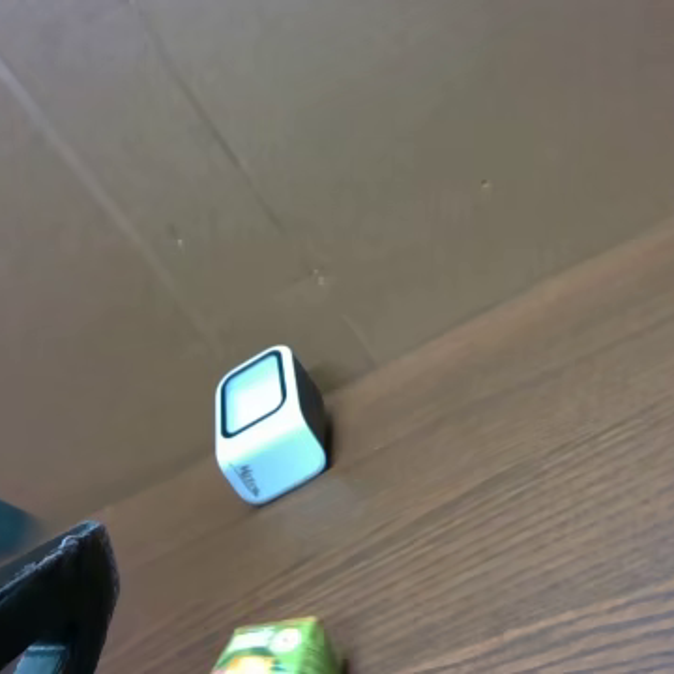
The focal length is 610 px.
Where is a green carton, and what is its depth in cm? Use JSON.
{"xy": [278, 646], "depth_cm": 31.8}
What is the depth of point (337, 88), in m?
0.555
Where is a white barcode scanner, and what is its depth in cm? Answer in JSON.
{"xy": [270, 412], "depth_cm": 54.2}
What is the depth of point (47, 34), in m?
0.545
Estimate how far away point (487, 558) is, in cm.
35.5
